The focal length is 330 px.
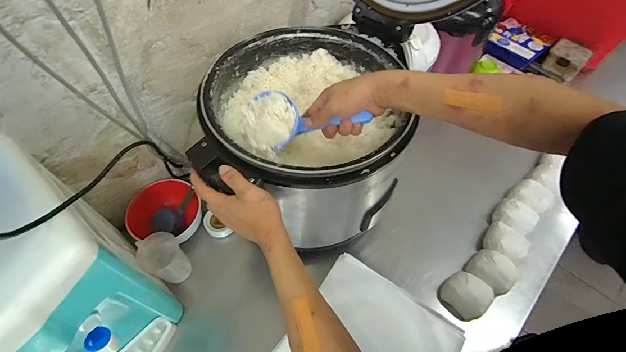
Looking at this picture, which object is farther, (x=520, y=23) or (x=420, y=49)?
(x=520, y=23)

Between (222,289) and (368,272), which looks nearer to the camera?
(368,272)

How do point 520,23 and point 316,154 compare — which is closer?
point 316,154

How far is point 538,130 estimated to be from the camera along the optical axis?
0.377 m

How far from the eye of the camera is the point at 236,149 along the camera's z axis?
18.96 inches

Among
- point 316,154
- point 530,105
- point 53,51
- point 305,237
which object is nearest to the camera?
point 530,105

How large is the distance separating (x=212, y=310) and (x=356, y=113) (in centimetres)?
62.5

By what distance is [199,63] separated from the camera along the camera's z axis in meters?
0.625

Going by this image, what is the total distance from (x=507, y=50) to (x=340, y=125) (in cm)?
83.0

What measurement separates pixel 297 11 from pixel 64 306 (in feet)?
2.268

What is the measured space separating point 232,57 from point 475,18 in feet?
2.100

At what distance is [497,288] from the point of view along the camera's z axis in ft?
2.091

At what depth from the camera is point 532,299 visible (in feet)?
2.189

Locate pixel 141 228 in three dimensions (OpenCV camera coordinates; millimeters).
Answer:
(-358, 109, 682)

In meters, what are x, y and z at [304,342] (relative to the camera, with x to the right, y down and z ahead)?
(-0.010, 0.192, 0.377)

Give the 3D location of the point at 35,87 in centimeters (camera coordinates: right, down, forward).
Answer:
(-39.1, -12.5, 45.9)

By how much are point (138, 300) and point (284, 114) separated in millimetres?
351

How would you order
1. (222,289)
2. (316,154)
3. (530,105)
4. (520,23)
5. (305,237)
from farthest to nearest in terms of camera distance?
(520,23) → (222,289) → (305,237) → (316,154) → (530,105)

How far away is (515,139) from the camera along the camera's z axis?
0.405 m

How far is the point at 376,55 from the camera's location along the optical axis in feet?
2.018

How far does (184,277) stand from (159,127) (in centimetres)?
30.6

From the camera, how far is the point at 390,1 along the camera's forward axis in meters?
0.605

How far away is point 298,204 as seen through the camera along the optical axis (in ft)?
2.243
